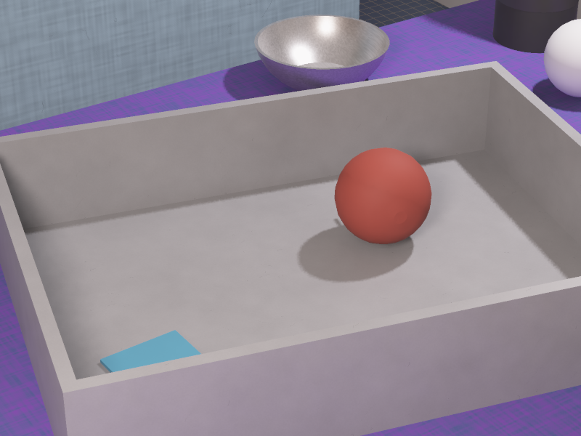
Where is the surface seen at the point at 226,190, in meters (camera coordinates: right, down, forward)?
(-0.048, -0.021, 1.041)

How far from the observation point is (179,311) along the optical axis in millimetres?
910

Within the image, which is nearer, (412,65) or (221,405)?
(221,405)

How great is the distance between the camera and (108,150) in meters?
0.99

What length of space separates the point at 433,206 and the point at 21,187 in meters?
0.30

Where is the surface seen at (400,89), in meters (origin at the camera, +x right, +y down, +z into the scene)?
(0.083, -0.097, 1.049)

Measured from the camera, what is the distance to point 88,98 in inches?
59.45

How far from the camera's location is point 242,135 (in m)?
1.02

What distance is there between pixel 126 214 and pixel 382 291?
0.21 m

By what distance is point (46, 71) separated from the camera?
146.6 centimetres

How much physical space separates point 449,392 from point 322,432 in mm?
80

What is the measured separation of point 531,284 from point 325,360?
0.734ft

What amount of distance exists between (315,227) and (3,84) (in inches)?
22.21

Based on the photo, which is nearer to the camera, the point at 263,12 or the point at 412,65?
the point at 412,65

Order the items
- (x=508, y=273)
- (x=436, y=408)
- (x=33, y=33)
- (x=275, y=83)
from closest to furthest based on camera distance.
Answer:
(x=436, y=408) < (x=508, y=273) < (x=275, y=83) < (x=33, y=33)

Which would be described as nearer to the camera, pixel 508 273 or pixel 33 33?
pixel 508 273

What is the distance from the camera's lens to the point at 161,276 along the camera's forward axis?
94.5 cm

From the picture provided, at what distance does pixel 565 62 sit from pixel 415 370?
449mm

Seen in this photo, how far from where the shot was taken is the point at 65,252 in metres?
0.97

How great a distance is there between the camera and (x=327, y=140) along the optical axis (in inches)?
41.31

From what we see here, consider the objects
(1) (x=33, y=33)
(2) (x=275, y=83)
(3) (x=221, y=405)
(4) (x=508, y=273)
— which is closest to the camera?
(3) (x=221, y=405)

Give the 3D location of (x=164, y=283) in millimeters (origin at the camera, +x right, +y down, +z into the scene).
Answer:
(-86, 44, 938)

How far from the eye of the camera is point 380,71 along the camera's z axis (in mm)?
1237
